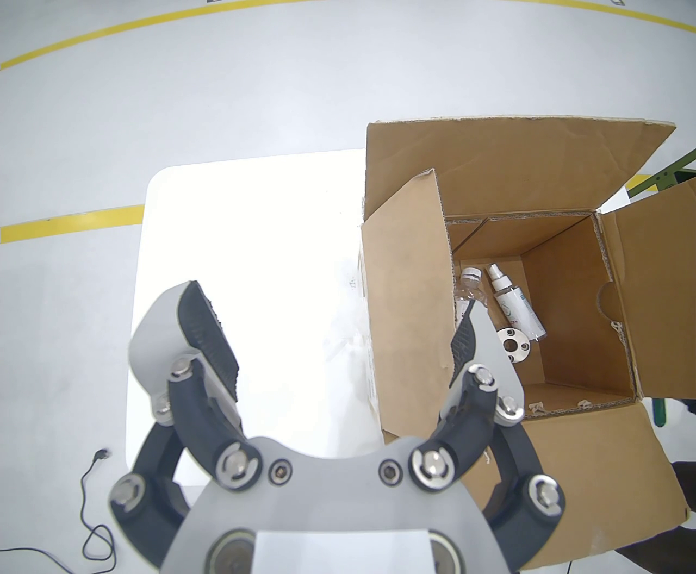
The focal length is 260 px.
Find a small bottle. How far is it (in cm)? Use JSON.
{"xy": [518, 311], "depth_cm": 40.9}
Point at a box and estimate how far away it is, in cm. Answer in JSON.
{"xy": [511, 192], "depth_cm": 28.2}
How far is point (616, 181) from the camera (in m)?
0.270
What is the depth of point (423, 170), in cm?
25.3
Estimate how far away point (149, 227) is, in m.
0.489
